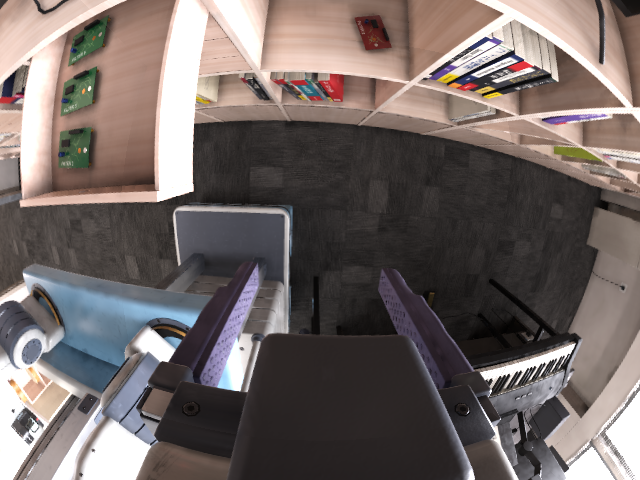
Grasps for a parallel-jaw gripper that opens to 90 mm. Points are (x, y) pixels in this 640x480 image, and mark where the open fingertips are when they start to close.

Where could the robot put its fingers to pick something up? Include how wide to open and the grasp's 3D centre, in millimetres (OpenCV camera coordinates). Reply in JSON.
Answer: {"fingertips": [[78, 118], [83, 68]], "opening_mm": 84, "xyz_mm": [-364, -224, 217]}

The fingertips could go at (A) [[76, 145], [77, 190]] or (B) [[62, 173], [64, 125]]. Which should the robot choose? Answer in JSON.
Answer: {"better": "B", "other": "finger_hits_object"}

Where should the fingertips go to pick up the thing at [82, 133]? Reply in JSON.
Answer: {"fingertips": [[76, 172], [77, 126]]}

